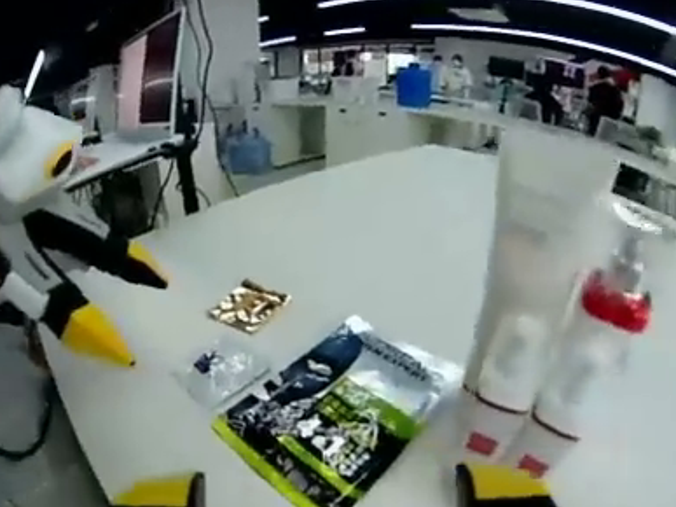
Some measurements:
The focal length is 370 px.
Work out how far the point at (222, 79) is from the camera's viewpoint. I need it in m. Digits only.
3.98
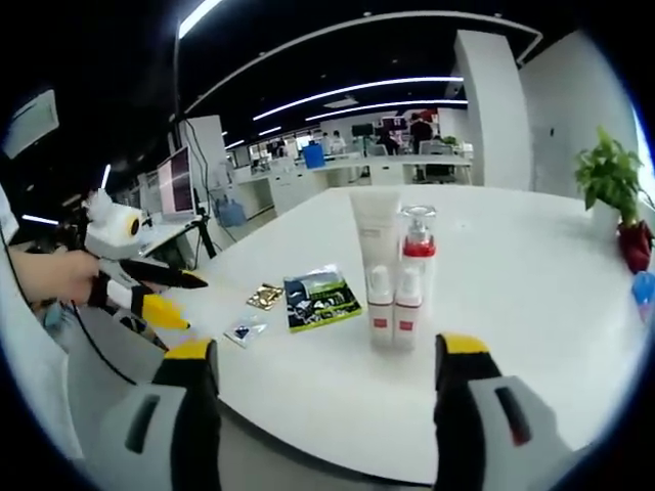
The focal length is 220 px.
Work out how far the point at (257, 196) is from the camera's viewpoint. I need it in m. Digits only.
3.82
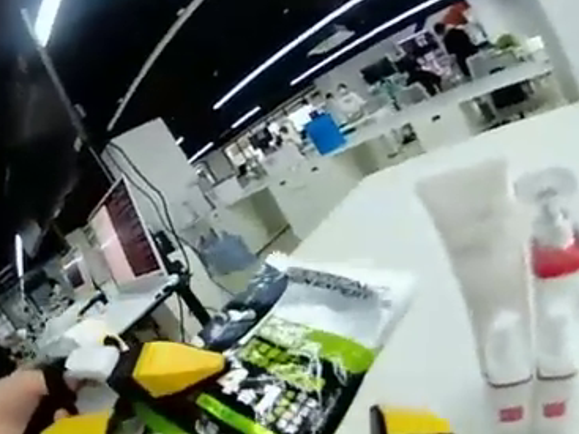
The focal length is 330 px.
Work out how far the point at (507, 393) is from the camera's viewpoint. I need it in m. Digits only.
0.14
